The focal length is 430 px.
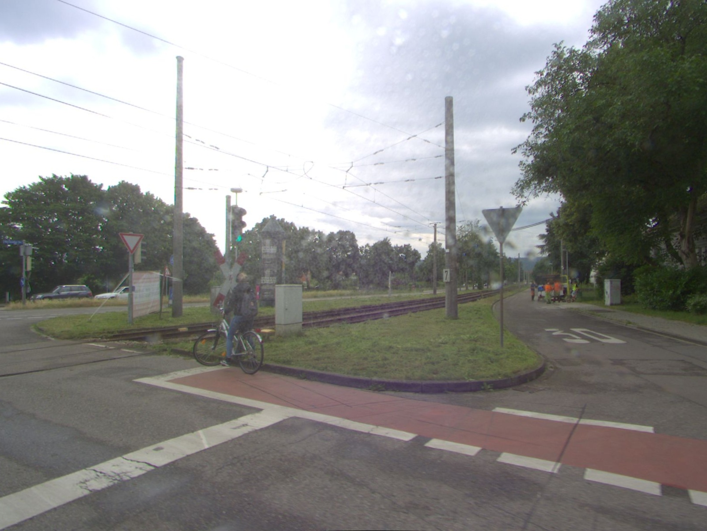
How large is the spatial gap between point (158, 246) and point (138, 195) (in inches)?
275

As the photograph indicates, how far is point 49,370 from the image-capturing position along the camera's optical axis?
8.11 metres

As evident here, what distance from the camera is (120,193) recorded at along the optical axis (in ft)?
177

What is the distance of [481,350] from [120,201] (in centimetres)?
5584

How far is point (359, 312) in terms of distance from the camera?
25.2 metres

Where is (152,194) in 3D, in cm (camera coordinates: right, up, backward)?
(-2730, 929, -6043)

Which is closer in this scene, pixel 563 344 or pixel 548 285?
pixel 563 344

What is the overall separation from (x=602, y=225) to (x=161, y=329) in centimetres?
2277

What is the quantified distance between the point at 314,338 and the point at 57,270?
52937mm

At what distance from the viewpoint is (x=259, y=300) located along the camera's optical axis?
24.9 ft

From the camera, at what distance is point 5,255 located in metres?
45.6

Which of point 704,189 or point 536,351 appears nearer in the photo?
point 536,351

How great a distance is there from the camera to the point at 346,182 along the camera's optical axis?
1843cm

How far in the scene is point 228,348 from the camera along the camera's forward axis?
7733 millimetres

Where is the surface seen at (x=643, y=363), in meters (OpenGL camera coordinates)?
(5.78, -1.88, -8.38)

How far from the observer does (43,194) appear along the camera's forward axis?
48.8 m

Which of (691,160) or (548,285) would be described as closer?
(691,160)

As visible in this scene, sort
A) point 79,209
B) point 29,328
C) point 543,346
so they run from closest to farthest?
point 543,346
point 29,328
point 79,209

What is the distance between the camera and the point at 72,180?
5122cm

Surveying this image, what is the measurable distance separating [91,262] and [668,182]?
173 ft

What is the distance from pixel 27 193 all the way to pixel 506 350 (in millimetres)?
55131

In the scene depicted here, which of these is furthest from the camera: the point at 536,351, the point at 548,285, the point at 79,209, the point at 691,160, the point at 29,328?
the point at 79,209

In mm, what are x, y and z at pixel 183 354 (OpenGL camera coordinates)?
(-3583, -1812, -9314)
